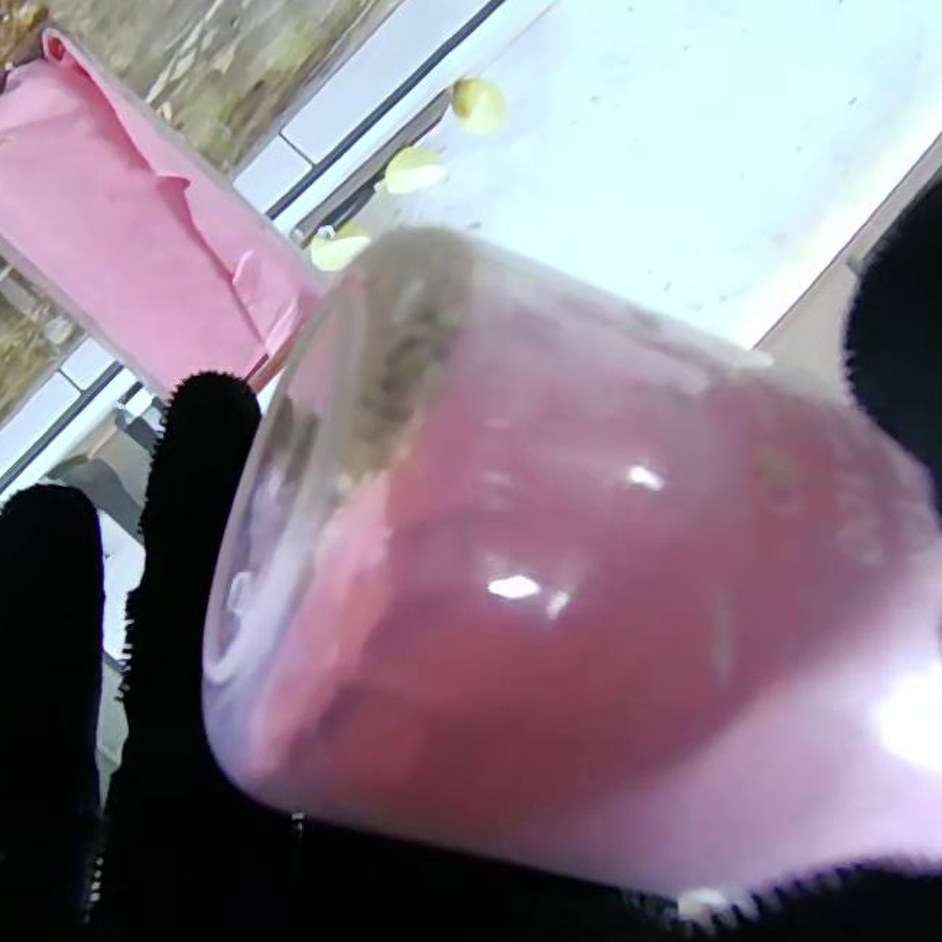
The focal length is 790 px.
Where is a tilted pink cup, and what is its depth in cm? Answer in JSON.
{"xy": [562, 597], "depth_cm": 6.9}
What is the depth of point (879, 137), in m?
0.644
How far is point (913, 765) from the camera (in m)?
0.082
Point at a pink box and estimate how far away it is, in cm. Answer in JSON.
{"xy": [129, 255], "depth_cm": 21.2}
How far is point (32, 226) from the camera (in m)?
0.213
